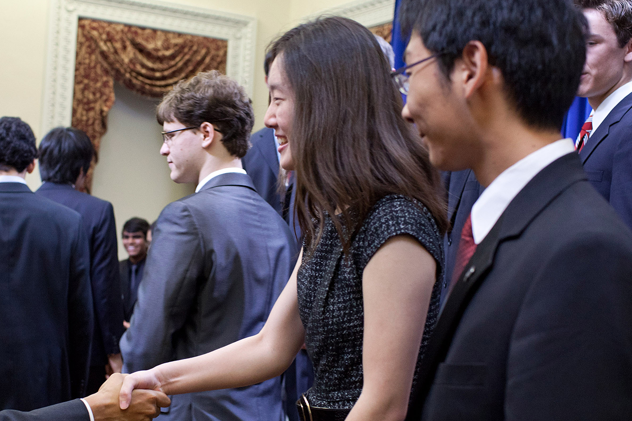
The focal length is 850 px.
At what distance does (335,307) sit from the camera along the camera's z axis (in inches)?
53.2

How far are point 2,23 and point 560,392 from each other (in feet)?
19.9

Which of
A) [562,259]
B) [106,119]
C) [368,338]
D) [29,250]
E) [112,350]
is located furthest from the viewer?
[106,119]

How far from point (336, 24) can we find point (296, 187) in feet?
0.93

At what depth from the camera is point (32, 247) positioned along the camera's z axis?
9.38 feet

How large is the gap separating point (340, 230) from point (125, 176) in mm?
5672

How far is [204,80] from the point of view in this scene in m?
2.28

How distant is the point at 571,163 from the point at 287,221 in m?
1.83

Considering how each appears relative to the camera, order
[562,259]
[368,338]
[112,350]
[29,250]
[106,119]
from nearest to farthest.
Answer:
[562,259] < [368,338] < [29,250] < [112,350] < [106,119]

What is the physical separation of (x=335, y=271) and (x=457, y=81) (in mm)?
445

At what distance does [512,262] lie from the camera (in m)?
0.94

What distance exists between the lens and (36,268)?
113 inches

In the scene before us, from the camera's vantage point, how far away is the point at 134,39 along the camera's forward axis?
660cm

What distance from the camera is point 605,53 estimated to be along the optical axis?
2.39m

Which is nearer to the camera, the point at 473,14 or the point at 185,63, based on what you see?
the point at 473,14

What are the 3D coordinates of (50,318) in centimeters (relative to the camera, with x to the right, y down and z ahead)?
(-93, 38, 291)

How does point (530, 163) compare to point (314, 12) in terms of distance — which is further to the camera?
point (314, 12)

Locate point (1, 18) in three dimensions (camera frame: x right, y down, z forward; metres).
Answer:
(-2.29, -1.40, 6.13)

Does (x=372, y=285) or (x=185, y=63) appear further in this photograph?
(x=185, y=63)

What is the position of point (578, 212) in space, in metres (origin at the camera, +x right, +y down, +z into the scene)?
(0.27, 0.00, 0.92)

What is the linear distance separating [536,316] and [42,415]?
3.23ft

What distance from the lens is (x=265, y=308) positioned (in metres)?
2.15

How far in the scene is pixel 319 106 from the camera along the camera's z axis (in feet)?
4.61
